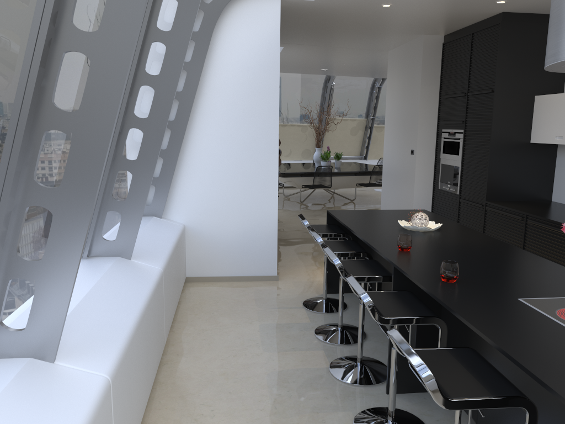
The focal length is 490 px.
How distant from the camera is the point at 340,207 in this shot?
10326mm

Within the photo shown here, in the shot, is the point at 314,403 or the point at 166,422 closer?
the point at 166,422

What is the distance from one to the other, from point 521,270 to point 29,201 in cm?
257

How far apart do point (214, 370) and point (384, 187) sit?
5568 millimetres

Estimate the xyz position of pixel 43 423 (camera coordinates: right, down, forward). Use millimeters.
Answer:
(-794, 700, 1623)

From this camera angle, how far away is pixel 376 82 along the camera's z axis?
1349 centimetres

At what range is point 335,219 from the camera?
15.8 feet

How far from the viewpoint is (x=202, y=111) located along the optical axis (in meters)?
4.96

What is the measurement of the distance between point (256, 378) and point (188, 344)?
75cm

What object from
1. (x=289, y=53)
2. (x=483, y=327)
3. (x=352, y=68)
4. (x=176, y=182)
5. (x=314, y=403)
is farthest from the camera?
(x=352, y=68)

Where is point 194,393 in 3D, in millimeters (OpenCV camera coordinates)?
(-551, 1138, 3063)

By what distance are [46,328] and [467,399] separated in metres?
1.60

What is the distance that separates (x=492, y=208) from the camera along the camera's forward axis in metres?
5.42

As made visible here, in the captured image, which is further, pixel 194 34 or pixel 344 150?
pixel 344 150

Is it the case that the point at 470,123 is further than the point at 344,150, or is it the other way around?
the point at 344,150

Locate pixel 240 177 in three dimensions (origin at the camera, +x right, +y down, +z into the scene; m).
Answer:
(-0.44, -0.36, 5.11)

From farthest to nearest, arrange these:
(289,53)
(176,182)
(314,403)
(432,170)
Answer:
(289,53) > (432,170) > (176,182) > (314,403)

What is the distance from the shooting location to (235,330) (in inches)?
158

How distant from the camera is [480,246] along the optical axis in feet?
11.2

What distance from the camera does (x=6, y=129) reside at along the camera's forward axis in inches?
65.7

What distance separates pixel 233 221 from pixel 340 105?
923 cm

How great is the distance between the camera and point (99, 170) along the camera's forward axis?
185 centimetres

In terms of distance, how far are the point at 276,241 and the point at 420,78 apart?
324 centimetres
